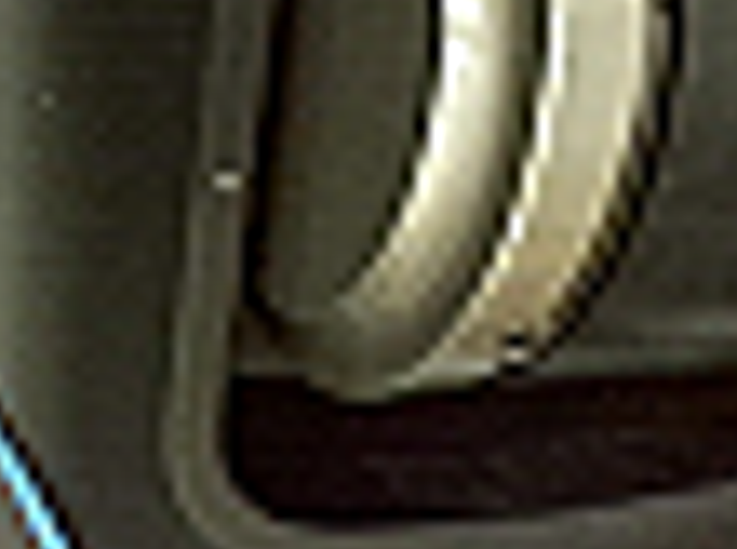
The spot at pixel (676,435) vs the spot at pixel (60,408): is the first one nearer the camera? no
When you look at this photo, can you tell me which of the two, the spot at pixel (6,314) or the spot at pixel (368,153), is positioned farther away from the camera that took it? spot at pixel (6,314)
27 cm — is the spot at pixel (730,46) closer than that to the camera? yes
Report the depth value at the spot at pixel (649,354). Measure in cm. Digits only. 20.8
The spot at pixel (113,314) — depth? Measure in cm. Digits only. 22.1
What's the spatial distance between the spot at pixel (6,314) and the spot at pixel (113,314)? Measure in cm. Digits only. 2.0
